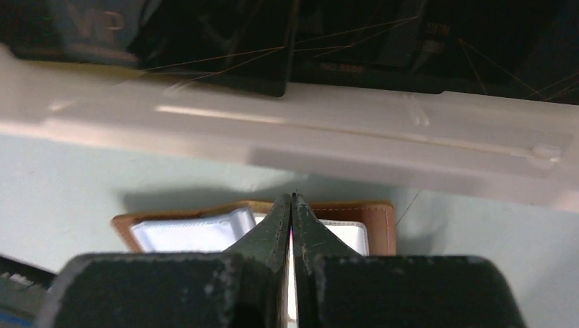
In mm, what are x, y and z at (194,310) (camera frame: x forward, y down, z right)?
(31, 15, -10)

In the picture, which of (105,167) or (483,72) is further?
(105,167)

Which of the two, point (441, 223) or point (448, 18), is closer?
point (448, 18)

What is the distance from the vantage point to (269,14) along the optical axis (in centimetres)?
9.5

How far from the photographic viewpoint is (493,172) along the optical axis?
0.076 meters

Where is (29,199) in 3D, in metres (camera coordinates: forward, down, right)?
(0.194, 0.023, -0.165)

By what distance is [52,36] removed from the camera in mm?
114

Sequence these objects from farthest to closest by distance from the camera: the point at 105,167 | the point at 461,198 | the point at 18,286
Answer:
the point at 18,286
the point at 105,167
the point at 461,198

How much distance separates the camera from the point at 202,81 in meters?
0.109

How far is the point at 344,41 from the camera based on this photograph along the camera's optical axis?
0.107m

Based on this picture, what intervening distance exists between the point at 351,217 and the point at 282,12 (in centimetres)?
10.4

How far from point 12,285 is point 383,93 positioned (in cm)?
30.5

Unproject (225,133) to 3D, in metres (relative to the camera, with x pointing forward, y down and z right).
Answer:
(0.084, -0.008, -0.017)

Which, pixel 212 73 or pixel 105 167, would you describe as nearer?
pixel 212 73

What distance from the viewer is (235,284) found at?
3.3 centimetres

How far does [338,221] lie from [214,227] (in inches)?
2.64

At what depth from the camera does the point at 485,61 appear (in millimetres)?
110

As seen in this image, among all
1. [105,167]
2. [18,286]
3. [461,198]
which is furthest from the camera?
[18,286]

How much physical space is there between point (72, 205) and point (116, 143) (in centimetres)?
14.0

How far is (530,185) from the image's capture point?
0.249 feet

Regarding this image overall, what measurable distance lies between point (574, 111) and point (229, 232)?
0.162 m

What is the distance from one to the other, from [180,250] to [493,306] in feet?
0.587

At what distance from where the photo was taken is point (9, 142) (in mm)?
173
